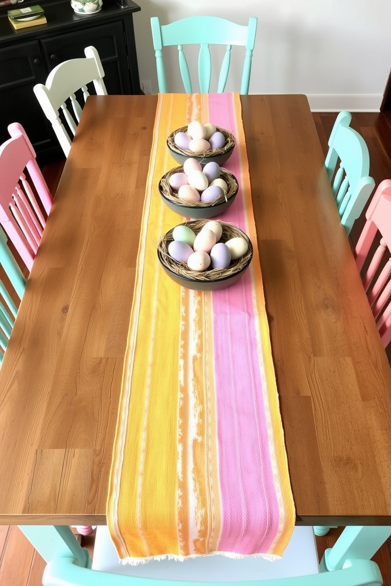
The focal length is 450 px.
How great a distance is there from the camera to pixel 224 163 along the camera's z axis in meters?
1.50

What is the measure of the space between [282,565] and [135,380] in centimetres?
51

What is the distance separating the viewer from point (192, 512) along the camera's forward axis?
79 cm

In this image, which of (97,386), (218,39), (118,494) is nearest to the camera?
(118,494)

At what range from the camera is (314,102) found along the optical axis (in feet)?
10.8

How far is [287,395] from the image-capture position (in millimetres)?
941

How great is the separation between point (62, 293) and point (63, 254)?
146mm

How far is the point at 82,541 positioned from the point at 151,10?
2.88 m

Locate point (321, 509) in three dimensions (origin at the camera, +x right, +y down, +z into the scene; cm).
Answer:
(22, 38, 79)

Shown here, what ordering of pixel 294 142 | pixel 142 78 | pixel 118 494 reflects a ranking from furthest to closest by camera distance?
pixel 142 78, pixel 294 142, pixel 118 494

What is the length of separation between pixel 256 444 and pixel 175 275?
1.40 feet

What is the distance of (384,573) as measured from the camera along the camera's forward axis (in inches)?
54.8

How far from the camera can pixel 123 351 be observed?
102 centimetres

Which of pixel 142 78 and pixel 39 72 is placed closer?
pixel 39 72

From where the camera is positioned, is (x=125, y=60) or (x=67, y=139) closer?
(x=67, y=139)

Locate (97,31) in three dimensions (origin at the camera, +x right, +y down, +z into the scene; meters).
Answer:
(-0.53, -1.42, 2.45)

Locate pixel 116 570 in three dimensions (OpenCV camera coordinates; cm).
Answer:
(-17, 60, 98)

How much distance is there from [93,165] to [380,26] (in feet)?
7.97

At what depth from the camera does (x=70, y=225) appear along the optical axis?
1.32 meters

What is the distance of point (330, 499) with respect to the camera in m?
0.80

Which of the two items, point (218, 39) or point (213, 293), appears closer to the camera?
point (213, 293)

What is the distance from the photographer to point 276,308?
1.10 metres

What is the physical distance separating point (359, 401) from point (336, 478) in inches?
7.0
